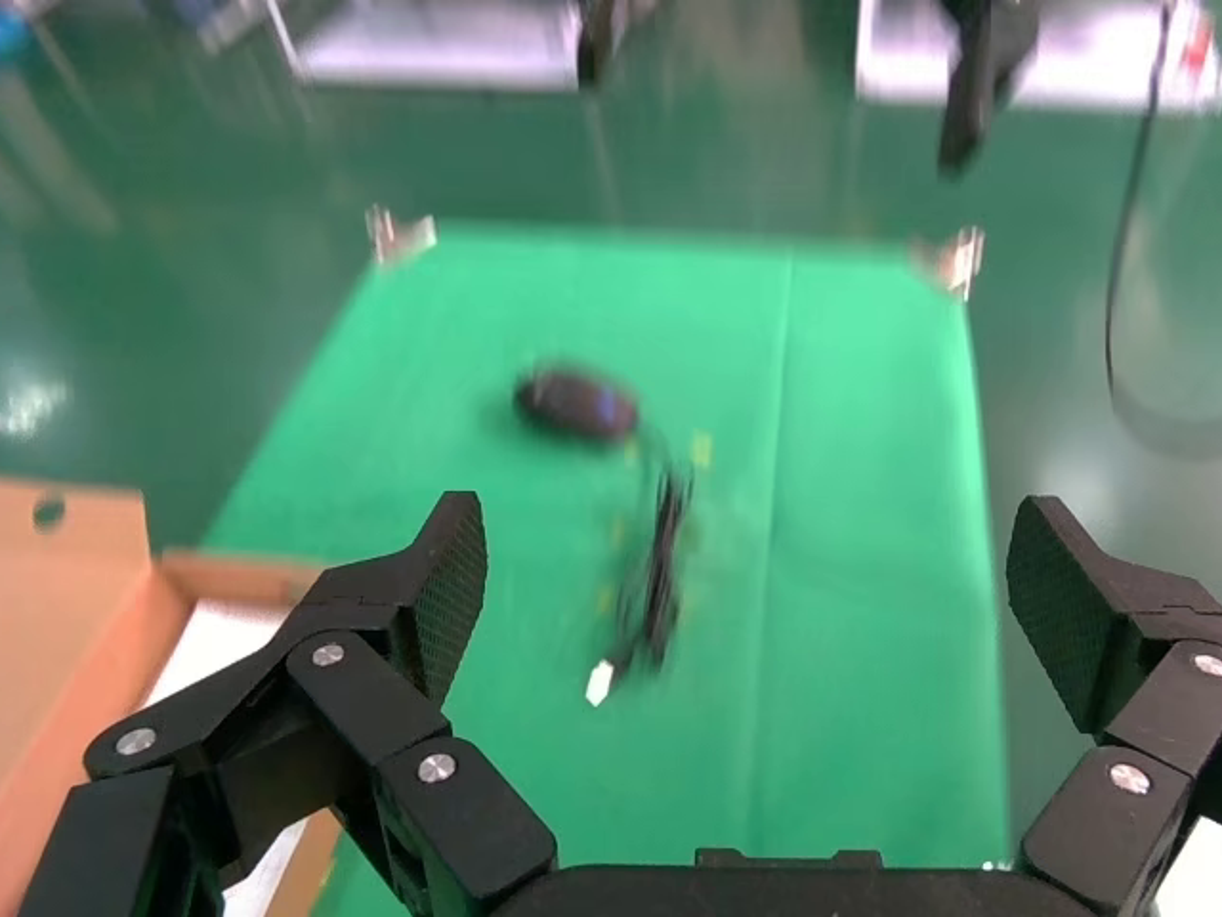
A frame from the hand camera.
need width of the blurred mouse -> Approximately 52mm.
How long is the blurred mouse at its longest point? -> Approximately 97mm.
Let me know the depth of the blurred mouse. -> Approximately 622mm.
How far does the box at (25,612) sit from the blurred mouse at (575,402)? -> Approximately 366mm.
